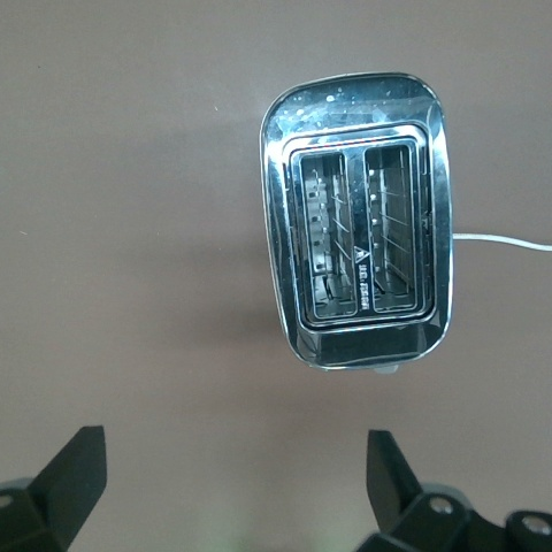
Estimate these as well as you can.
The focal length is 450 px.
By my estimate, the toaster located at (359,263) is 38.1cm from the camera.
Measured against the claw, the toaster located at (359,263) lies right.
The TCP, moving up or down in the tool frame to center on the toaster located at (359,263), needs to go 4.6cm up.
